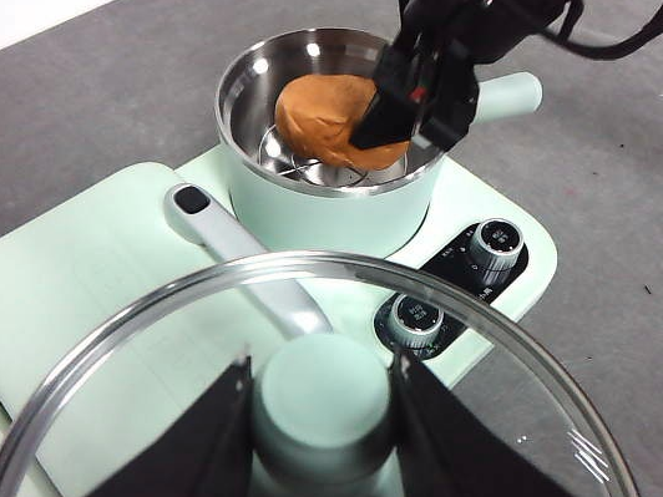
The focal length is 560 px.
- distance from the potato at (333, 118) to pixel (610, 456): 0.27 meters
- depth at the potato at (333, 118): 0.36 meters
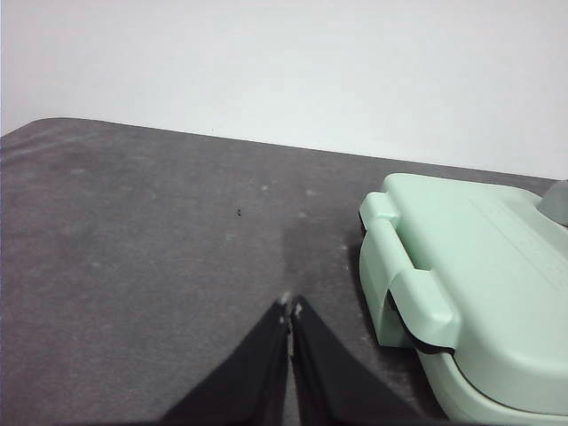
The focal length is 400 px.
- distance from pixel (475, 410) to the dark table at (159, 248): 0.29 meters
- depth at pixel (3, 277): 0.32 meters
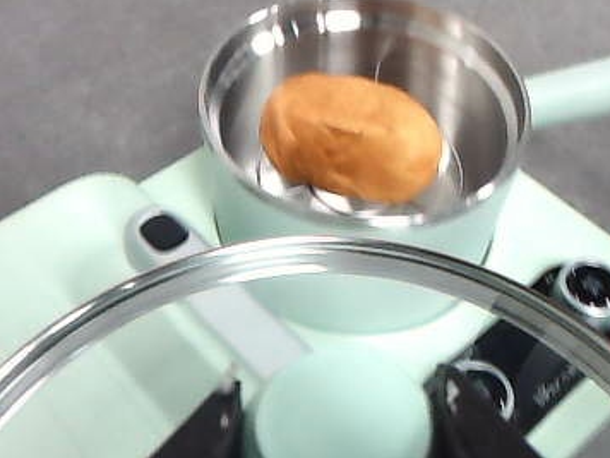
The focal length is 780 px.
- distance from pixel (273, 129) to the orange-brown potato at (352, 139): 0.04 meters
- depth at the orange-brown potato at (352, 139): 0.36 meters
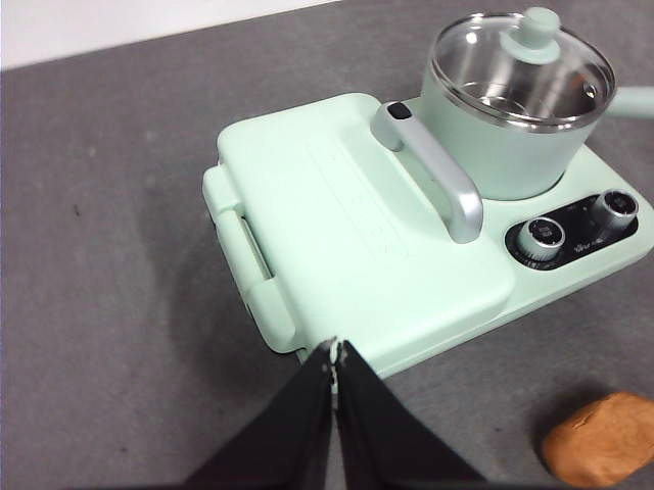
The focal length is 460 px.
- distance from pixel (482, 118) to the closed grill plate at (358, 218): 0.13 meters
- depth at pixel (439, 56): 0.42 meters
